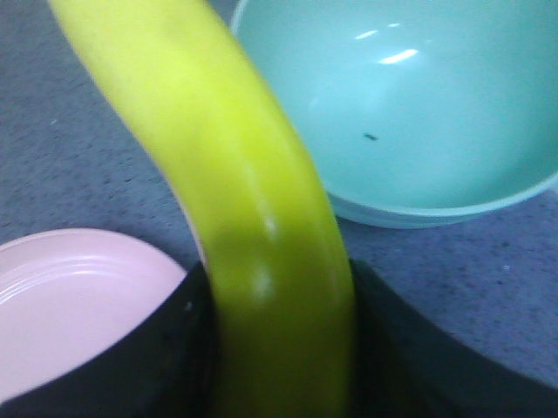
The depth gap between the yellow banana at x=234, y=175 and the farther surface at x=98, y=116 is 22.3 centimeters.
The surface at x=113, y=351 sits 7.3 centimeters from the camera.
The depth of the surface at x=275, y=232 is 9.2 centimeters.
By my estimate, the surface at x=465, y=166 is 27.4 centimeters from the camera.
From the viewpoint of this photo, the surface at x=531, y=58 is 26.2 centimeters away.
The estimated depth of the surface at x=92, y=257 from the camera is 26.6 centimeters.
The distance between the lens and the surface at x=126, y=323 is 25.4 centimeters.
